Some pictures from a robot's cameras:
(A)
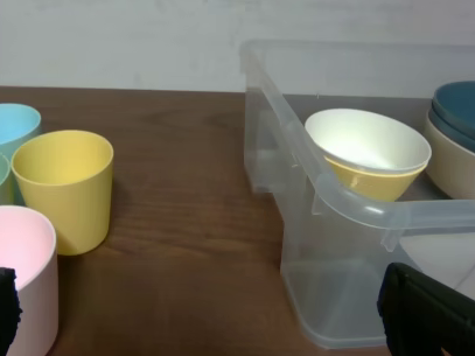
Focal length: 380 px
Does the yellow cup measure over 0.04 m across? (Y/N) Y
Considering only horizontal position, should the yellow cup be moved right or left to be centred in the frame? Right
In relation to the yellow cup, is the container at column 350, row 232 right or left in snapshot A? Right
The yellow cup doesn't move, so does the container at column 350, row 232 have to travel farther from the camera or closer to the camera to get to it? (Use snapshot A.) Farther
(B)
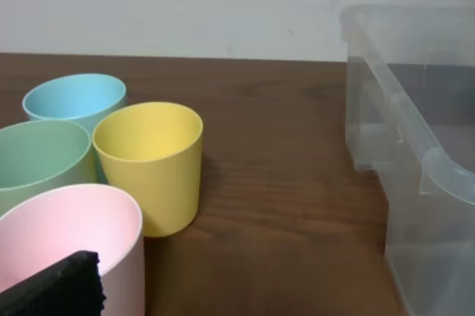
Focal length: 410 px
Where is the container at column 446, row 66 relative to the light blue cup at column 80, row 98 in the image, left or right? Right
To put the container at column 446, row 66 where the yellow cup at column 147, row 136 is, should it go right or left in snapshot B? Left
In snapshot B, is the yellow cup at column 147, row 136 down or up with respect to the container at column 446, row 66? Down
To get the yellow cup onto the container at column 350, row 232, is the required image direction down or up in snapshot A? Down
